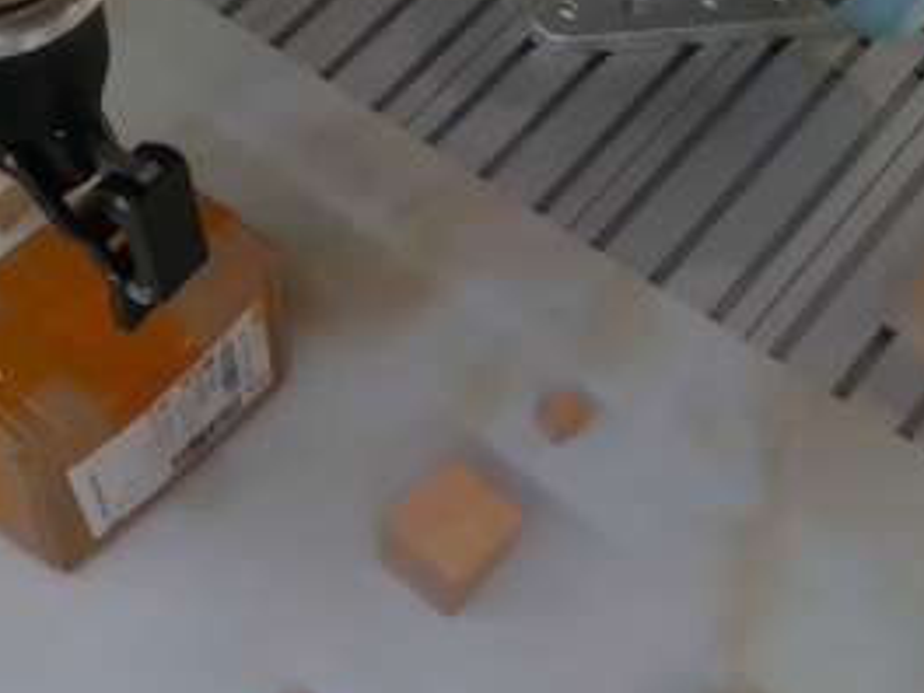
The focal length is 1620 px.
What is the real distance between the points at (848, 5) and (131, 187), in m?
0.523
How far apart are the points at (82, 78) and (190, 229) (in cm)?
6.9
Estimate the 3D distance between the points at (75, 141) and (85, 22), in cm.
4.5
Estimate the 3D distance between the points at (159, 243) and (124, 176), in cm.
3.1
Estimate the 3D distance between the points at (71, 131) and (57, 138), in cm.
0.6
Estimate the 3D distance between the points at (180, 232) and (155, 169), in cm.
4.0
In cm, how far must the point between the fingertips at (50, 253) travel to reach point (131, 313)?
5.2
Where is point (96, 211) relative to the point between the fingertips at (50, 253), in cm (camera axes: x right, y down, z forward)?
2.9, -0.8, -7.0
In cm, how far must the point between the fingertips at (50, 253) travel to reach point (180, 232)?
9.2
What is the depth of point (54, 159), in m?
0.556
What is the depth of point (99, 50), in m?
0.538
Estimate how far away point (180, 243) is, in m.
0.586
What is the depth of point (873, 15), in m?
0.888
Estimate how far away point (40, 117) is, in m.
0.529
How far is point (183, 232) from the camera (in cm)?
57.7
